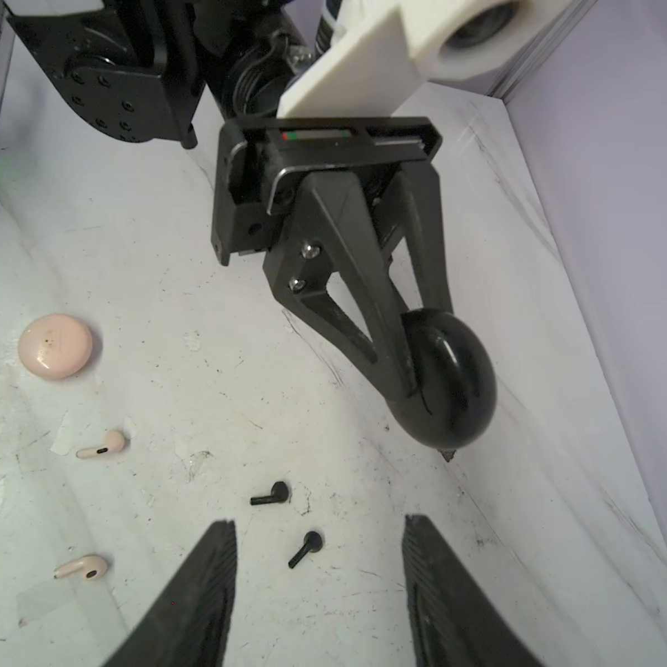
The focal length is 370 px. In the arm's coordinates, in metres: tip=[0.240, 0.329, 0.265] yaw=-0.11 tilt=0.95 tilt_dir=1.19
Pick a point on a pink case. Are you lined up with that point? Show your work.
Pink case: pixel (56, 346)
Spot straight below the gripper: (214, 520)
Offset right in the image ≈ -0.137 m
Offset up in the image ≈ 0.115 m
Image right, in the arm's axes = (cos(yaw), sin(yaw)) = (cos(-0.11), sin(-0.11)) = (0.994, -0.110)
Image up, in the arm's axes = (-sin(yaw), cos(yaw)) = (0.110, 0.994)
Move = offset right · image right + offset up · image up = -0.137 · (0.994, -0.110) + 0.115 · (0.110, 0.994) = (-0.124, 0.129) m
Target = tip + move = (0.240, 0.329) + (-0.124, 0.129) = (0.116, 0.458) m
Length of the move = √((-0.124)² + 0.129²) = 0.179 m
Lined up (within 0.02 m)? 0.179 ≥ 0.02, so no
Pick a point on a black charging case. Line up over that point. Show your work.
Black charging case: pixel (447, 387)
Spot straight below the gripper: (214, 520)
Offset right in the image ≈ 0.045 m
Offset up in the image ≈ 0.041 m
Image right, in the arm's axes = (cos(yaw), sin(yaw)) = (cos(-0.11), sin(-0.11)) = (0.994, -0.110)
Image up, in the arm's axes = (-sin(yaw), cos(yaw)) = (0.110, 0.994)
Move = offset right · image right + offset up · image up = 0.045 · (0.994, -0.110) + 0.041 · (0.110, 0.994) = (0.049, 0.036) m
Target = tip + move = (0.240, 0.329) + (0.049, 0.036) = (0.289, 0.365) m
Length of the move = √(0.049² + 0.036²) = 0.061 m
Lined up already (within 0.02 m)? 0.061 ≥ 0.02, so no
